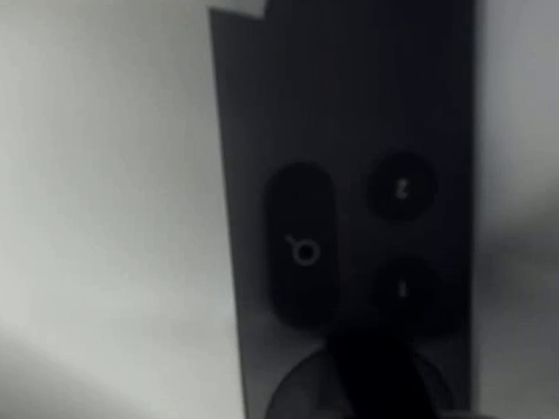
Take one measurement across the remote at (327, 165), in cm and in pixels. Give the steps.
Physical size ≈ 4.6 cm
Opposite edges: (223, 173), (475, 155)
Apparent size = √((475 − 223)² + (173 − 155)²) = 253 px
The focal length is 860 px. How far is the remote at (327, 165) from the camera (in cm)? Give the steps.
Depth = focal length × physical size / apparent size = 860 × 4.6 / 253 = 15.6 cm
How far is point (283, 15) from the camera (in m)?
0.15
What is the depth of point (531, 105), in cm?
16.0
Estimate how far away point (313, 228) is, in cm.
16.2
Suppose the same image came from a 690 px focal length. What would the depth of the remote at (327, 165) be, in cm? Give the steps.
Depth = focal length × physical size / apparent size = 690 × 4.6 / 253 = 12.5 cm
